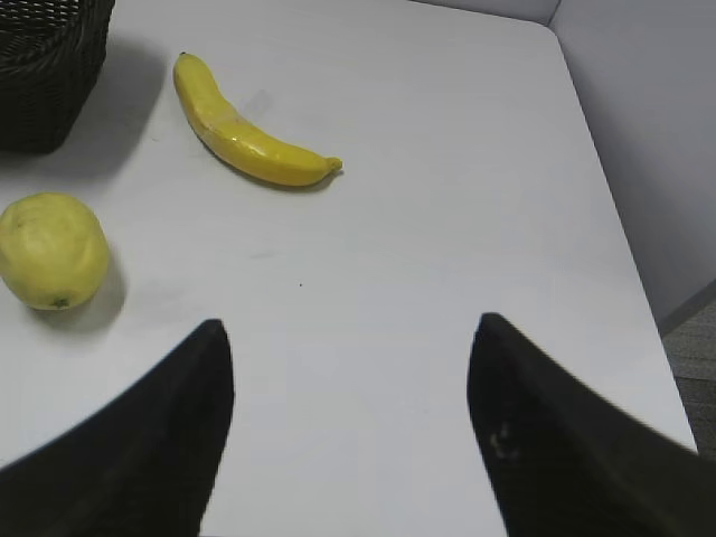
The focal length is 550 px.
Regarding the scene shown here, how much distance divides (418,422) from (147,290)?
0.202 m

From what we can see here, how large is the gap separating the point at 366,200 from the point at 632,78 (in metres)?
0.302

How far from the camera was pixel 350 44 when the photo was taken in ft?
1.892

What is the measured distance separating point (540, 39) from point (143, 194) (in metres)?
0.458

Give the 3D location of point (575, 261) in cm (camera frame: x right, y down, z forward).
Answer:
(16.8, 1.0, 43.1)

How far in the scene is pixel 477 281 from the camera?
1.341ft

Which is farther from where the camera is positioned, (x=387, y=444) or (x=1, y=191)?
(x=1, y=191)

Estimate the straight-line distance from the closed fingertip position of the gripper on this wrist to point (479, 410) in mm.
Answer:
28

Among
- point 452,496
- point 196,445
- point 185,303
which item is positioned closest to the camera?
point 196,445

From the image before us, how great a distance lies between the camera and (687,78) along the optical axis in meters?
0.466

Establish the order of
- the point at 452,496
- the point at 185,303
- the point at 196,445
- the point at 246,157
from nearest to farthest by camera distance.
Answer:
the point at 196,445
the point at 452,496
the point at 185,303
the point at 246,157

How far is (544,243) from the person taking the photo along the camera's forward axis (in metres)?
0.438

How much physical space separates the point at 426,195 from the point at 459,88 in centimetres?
15.3

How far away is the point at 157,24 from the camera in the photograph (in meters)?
0.565

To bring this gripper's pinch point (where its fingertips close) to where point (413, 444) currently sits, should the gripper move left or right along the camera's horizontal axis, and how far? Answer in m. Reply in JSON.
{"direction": "right", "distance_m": 0.033}

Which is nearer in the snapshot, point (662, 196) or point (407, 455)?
point (407, 455)

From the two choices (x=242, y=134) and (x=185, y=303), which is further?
(x=242, y=134)

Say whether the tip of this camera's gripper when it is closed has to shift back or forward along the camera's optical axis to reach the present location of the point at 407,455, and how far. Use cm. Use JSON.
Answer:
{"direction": "forward", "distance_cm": 20.6}

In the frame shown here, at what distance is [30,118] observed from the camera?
40.4cm

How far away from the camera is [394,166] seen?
474mm

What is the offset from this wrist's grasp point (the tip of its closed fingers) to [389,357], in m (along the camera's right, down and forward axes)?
(0.021, 0.047, 0.244)

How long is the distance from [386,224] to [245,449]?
0.647ft

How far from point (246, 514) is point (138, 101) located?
0.362 metres

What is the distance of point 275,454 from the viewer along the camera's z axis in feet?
1.050

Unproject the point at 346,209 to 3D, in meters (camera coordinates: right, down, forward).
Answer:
(-0.011, -0.031, 0.439)

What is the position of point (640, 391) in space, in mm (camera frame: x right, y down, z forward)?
(186, 95, 368)

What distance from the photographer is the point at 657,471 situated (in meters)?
0.066
